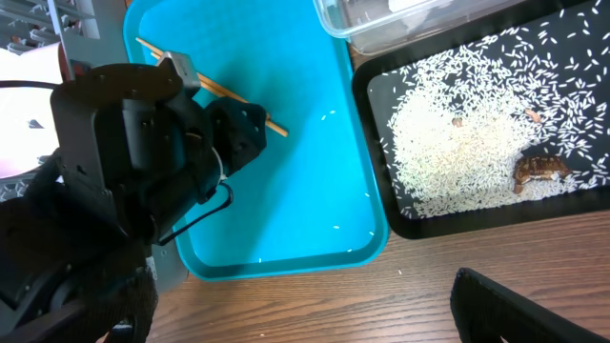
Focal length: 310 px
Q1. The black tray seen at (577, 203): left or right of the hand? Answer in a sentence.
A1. In this image, the black tray seen at (577, 203) sits on the gripper's right.

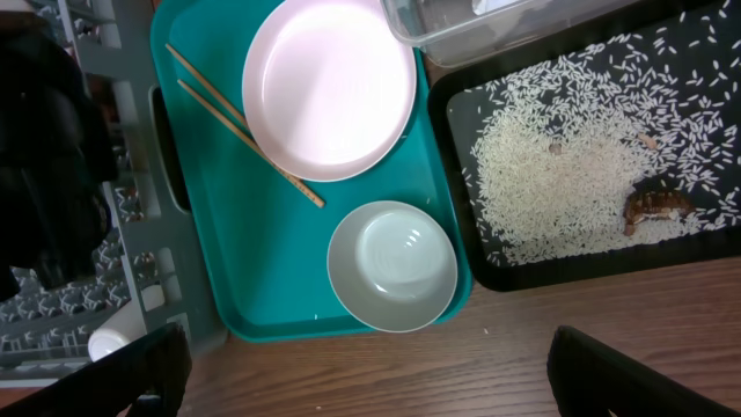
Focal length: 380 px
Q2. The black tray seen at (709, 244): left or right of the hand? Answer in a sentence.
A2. In this image, the black tray seen at (709, 244) sits on the gripper's right.

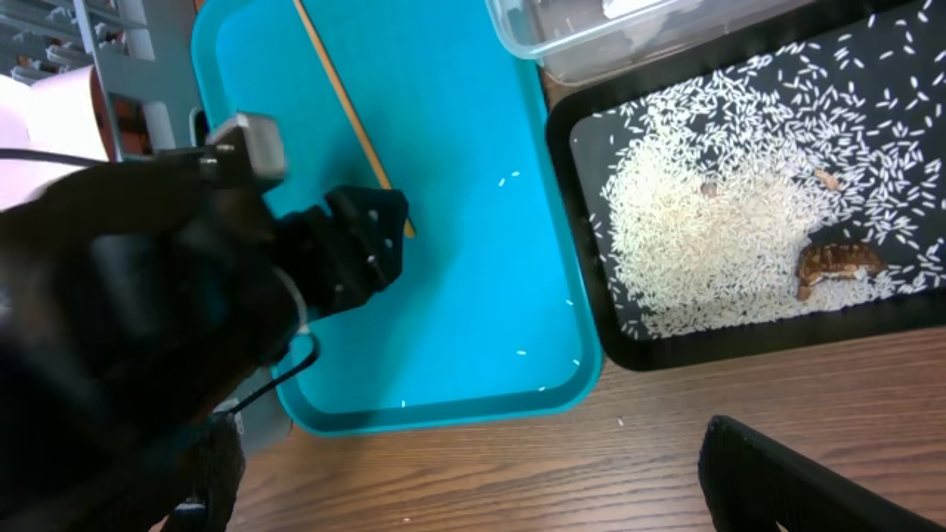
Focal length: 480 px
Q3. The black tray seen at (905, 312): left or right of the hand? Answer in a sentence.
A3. In this image, the black tray seen at (905, 312) sits on the gripper's right.

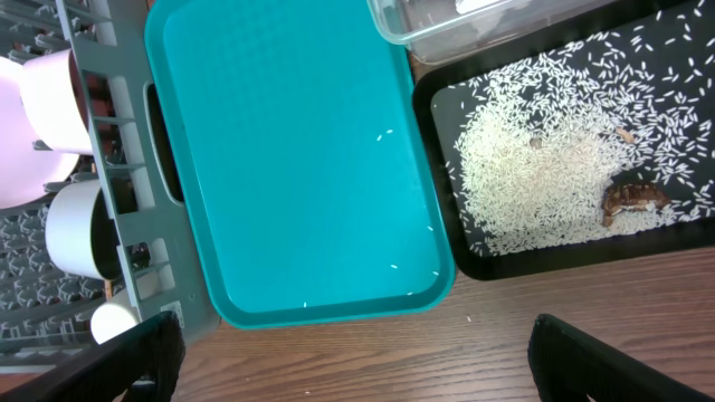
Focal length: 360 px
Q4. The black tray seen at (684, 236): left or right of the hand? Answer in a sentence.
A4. In this image, the black tray seen at (684, 236) sits on the gripper's right.

